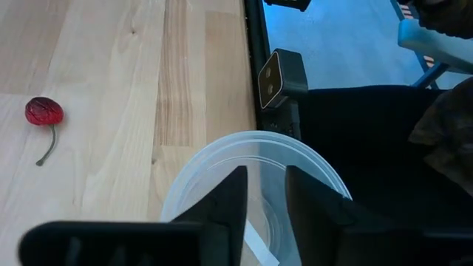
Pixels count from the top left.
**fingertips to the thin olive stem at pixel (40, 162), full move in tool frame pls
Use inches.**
6.3 inches left; 0.9 inches down; 2.5 inches forward.

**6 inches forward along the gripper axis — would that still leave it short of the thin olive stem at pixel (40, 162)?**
Nope.

